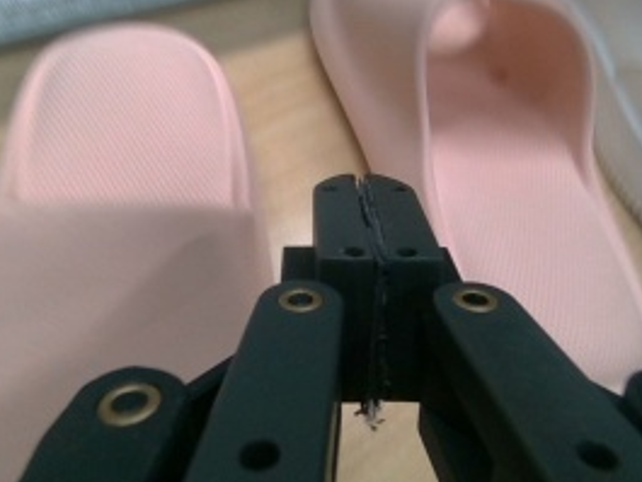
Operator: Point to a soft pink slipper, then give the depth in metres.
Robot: (112,168), 0.19 m
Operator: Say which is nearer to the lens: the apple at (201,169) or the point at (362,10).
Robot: No apple in view, so I can't say.
